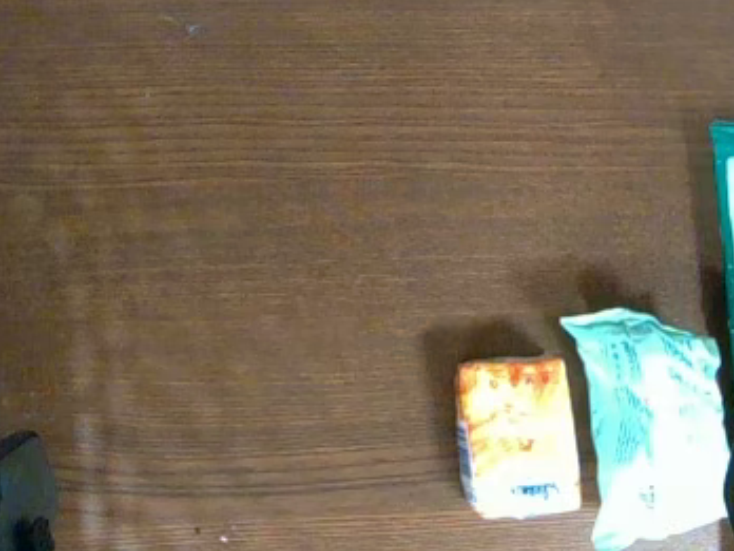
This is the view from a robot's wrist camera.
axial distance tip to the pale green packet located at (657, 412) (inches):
7.0
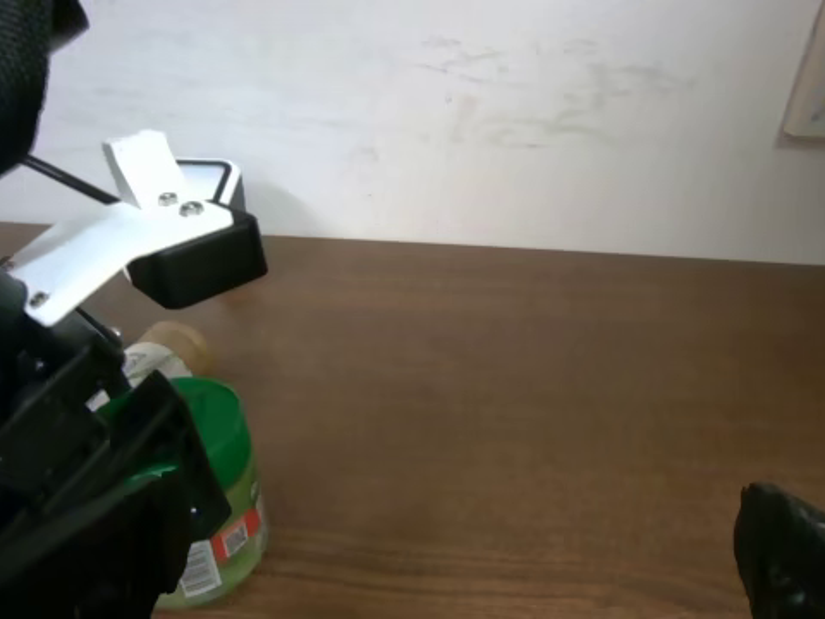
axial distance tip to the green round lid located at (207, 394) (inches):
5.6
